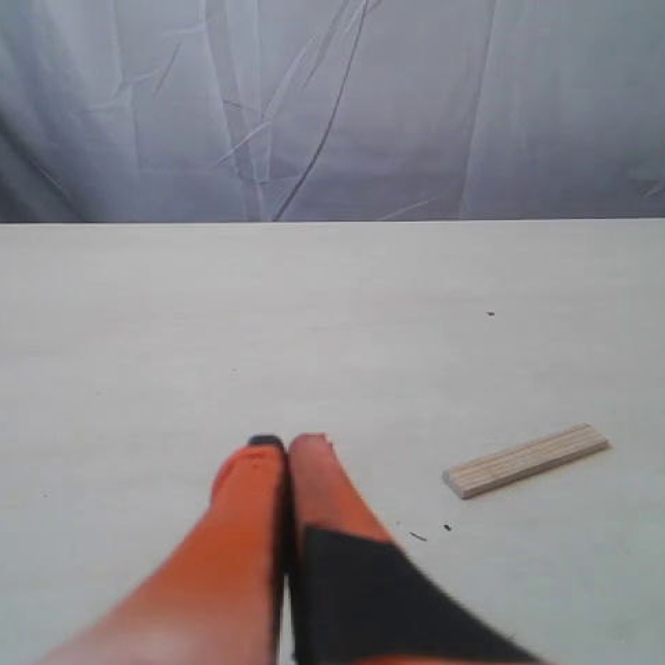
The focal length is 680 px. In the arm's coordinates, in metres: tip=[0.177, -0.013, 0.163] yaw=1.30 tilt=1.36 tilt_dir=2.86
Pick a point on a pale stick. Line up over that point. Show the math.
Pale stick: at (527, 462)
Spot straight below the gripper: below the image
Gap right in the image ≈ 0.152 m
Gap up in the image ≈ 0.203 m
Image right, in the arm's axes = (cos(yaw), sin(yaw)) = (cos(1.30), sin(1.30)) = (0.267, 0.964)
Image up, in the arm's axes = (-sin(yaw), cos(yaw)) = (-0.964, 0.267)
Move = gap right · image right + gap up · image up = 0.152 · (0.267, 0.964) + 0.203 · (-0.964, 0.267) = (-0.155, 0.201) m
New position = tip + move = (0.177, -0.013) + (-0.155, 0.201) = (0.022, 0.188) m
Distance to move = √((-0.155)² + 0.201²) = 0.254 m
Lined up to begin with (within 0.02 m)? 0.254 ≥ 0.02, so no
